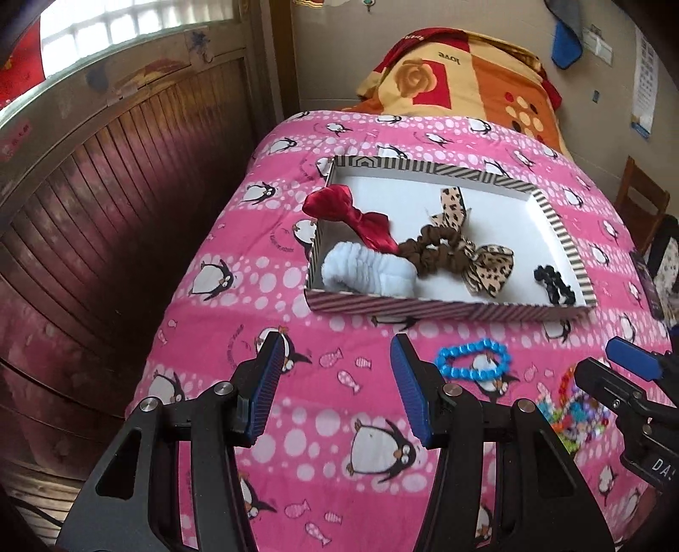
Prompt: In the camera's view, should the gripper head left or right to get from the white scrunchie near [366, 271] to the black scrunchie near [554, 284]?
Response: Right

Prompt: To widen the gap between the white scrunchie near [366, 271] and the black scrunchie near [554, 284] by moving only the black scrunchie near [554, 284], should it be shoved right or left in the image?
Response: Right

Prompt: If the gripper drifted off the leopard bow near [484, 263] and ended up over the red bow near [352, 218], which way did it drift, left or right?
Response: Left

